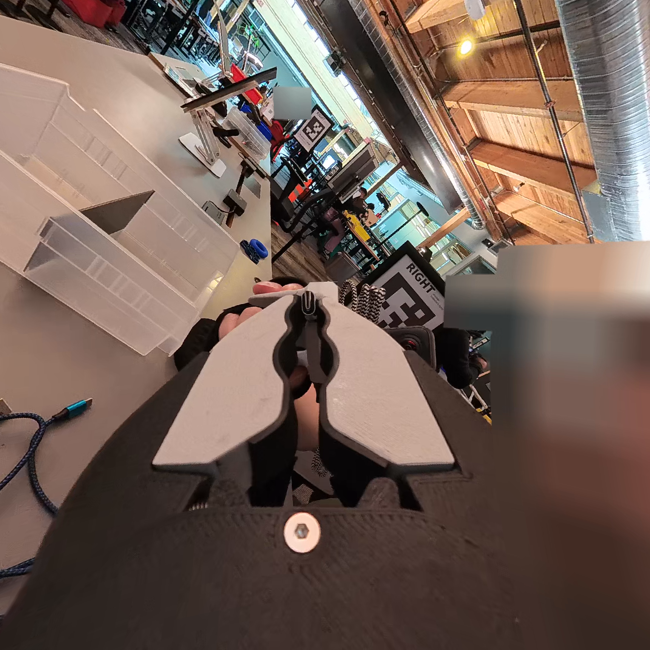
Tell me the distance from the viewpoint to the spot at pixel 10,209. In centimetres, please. 23.9 cm
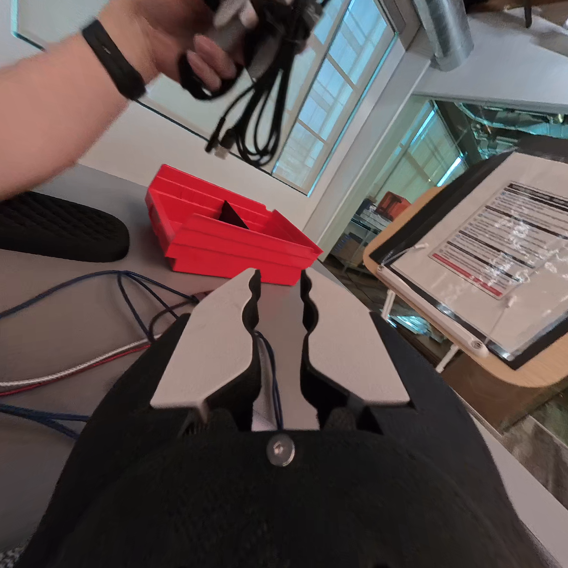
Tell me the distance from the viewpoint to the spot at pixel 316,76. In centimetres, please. 270.0 cm
